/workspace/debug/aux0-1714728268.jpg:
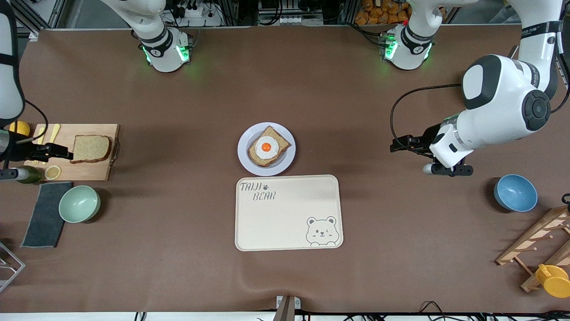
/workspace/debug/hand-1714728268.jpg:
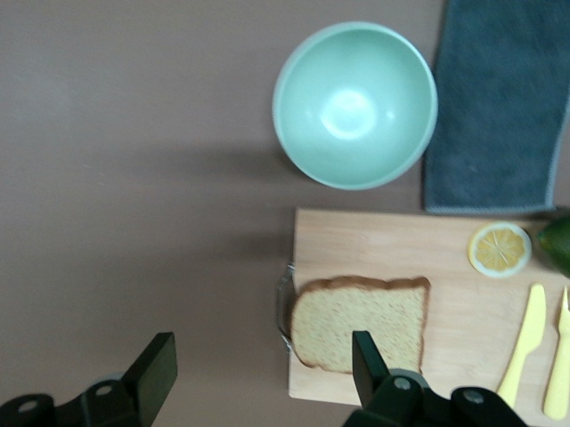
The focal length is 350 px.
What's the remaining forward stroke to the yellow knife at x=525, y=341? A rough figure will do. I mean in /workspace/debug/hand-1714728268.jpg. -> approx. 19 cm
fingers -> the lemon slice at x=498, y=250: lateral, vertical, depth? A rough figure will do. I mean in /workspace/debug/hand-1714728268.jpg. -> right: 23 cm, up: 0 cm, forward: 18 cm
